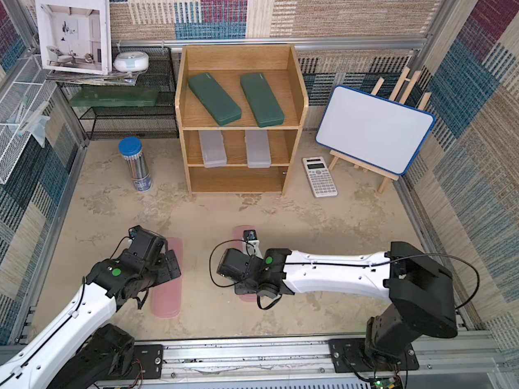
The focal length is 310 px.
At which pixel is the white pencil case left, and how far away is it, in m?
(213, 149), 0.933 m
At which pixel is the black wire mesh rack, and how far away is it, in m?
(100, 123), 1.208 m
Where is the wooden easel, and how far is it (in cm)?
(336, 155), 106.5 cm
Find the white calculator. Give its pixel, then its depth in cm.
(320, 178), 107.6 cm
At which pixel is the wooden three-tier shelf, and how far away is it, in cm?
(245, 107), 85.8 cm
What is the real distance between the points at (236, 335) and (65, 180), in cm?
80.5
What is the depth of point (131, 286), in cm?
56.6
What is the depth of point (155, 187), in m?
1.076
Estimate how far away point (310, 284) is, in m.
0.541
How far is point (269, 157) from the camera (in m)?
0.905
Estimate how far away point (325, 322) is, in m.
0.809
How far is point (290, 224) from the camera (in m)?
0.986
